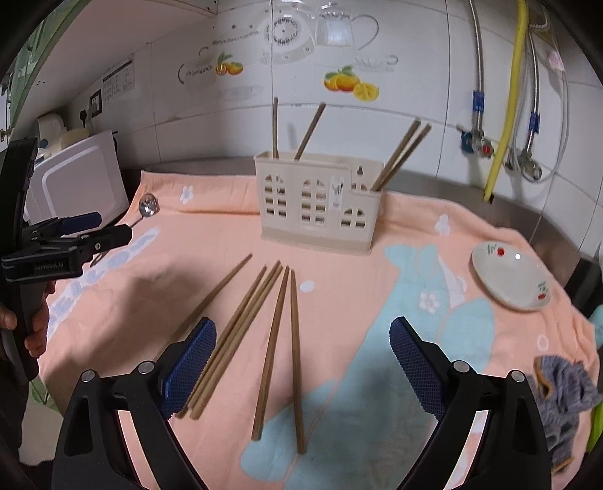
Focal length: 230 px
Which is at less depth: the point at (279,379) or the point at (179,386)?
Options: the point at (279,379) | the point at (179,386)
the point at (179,386)

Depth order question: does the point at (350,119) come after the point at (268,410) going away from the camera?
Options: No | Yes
Yes

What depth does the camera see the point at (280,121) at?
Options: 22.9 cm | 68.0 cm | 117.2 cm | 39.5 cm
39.5 cm

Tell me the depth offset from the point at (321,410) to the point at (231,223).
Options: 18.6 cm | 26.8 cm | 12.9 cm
26.8 cm

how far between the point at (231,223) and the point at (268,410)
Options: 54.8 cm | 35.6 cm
35.6 cm

